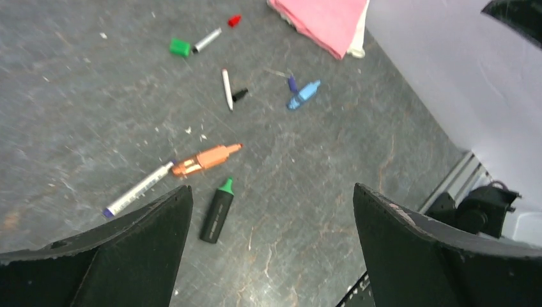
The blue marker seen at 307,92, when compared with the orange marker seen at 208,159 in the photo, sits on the right.
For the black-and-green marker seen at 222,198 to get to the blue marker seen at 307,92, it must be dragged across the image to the right.
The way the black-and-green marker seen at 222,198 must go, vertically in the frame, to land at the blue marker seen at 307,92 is up.
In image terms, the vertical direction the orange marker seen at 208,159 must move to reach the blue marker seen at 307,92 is up.
